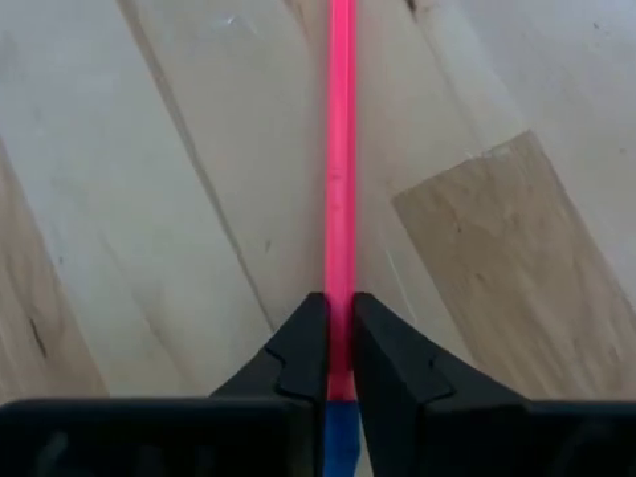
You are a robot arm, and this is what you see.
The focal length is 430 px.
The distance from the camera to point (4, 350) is 80 mm.
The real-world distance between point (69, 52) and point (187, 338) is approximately 62 mm.
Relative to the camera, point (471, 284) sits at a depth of 91 mm.
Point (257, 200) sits 87 mm from the camera.
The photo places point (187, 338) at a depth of 84 mm.
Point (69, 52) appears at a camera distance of 84 mm.
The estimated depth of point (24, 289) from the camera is 81 mm.
